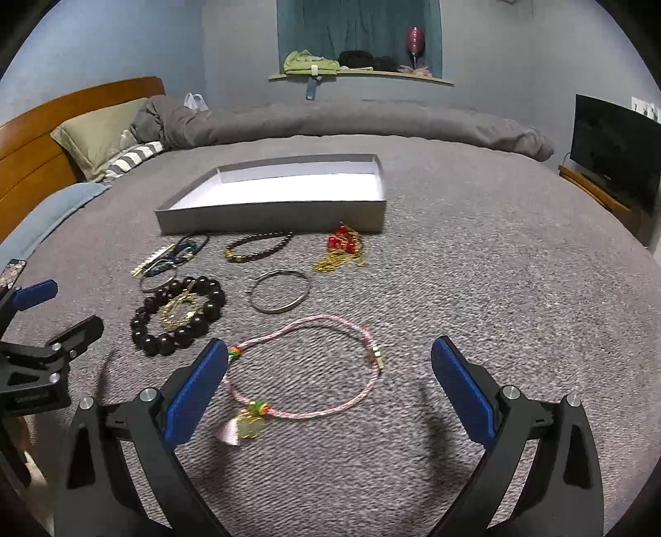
Tell me if the empty grey box at (272, 215) is farther away than the rolled duvet at (351, 120).
(A) No
(B) Yes
(A)
Estimate the camera's range to the surface at (208, 436).
(A) 148 mm
(B) 208 mm
(C) 75 mm
(D) 106 mm
(D)
distance from camera to the surface at (212, 231)?
(A) 563 mm
(B) 282 mm
(C) 142 mm
(B)
Which sits further from the lens, the surface at (479, 445) or the surface at (189, 305)?
(A) the surface at (189, 305)
(B) the surface at (479, 445)
(A)
So how far away from us is the surface at (257, 359) in this picture?
(A) 200 mm
(B) 141 mm
(C) 99 mm
(D) 70 mm
(B)
how far is the empty grey box at (272, 215) from the rolled duvet at (351, 120) in real life
(A) 3059 mm
(B) 6725 mm
(C) 1391 mm
(D) 633 mm
(D)
How distant is the surface at (212, 231) from the surface at (479, 445)?
(A) 450 mm
(B) 321 mm
(B)
